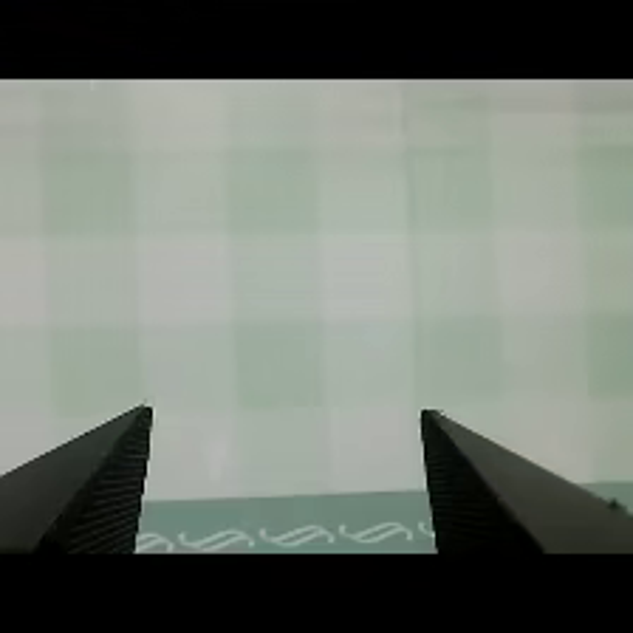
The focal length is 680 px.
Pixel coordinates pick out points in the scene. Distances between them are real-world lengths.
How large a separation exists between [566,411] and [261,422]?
13.8cm

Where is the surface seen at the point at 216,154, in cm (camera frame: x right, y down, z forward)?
(-3.5, -7.7, 30.0)

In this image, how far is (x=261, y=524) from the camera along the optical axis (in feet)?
0.976

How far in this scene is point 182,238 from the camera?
0.979 ft

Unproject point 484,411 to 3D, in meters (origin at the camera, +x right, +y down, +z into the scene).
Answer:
(0.085, 0.038, 0.304)

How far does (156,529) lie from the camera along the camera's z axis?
0.295m

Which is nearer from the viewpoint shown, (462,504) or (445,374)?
(462,504)

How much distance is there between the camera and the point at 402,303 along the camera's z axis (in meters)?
0.303

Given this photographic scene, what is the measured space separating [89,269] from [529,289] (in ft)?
0.644

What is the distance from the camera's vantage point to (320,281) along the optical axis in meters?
0.301

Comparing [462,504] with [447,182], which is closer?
[462,504]

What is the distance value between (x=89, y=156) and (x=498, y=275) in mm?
189

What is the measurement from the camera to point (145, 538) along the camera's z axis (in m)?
0.295

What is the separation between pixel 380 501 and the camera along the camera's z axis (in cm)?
30.1

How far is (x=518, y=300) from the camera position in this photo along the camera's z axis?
1.004ft

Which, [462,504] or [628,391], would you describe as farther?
[628,391]

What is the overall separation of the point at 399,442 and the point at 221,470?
80 mm

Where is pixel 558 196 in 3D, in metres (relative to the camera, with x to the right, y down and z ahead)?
(0.120, -0.060, 0.308)

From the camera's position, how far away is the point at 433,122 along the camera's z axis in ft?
1.003

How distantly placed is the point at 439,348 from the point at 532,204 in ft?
0.257

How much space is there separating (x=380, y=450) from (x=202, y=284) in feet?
0.354
